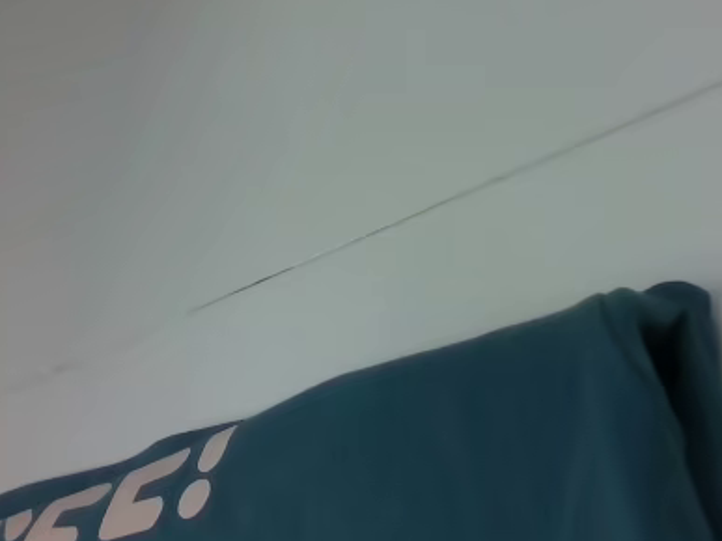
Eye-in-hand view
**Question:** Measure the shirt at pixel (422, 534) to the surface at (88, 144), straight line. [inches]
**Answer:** 15.6 inches or so.

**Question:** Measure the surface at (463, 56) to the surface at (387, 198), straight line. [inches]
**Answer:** 2.8 inches or so.

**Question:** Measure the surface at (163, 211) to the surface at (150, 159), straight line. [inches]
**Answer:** 2.0 inches or so.

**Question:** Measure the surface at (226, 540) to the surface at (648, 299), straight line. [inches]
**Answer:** 6.1 inches or so.

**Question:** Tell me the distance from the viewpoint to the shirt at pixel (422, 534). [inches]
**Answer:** It's about 12.1 inches away.

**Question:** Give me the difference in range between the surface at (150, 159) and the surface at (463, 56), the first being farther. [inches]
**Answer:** The surface at (150, 159) is 4.5 inches farther back.

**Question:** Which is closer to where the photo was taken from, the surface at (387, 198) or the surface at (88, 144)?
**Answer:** The surface at (387, 198) is the nearer one.

